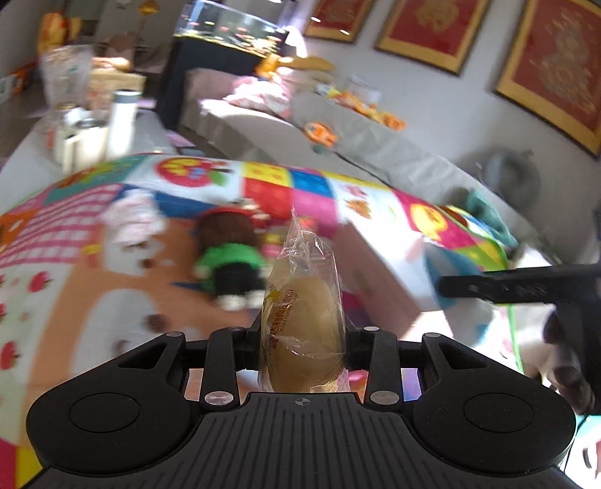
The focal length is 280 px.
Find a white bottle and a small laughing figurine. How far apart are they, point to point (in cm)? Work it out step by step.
White bottle: at (122, 119), depth ≈ 49.6 cm
Small laughing figurine: at (232, 269), depth ≈ 26.6 cm
Difference across the image ≈ 46.2 cm
Depth difference = 49.6 - 26.6 = 23.0 cm
Distance = √(difference across the image² + depth difference²) = √(46.2² + 23.0²) = 51.6 cm
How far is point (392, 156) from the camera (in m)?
1.333
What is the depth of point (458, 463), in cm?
3.6
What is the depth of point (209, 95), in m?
1.730
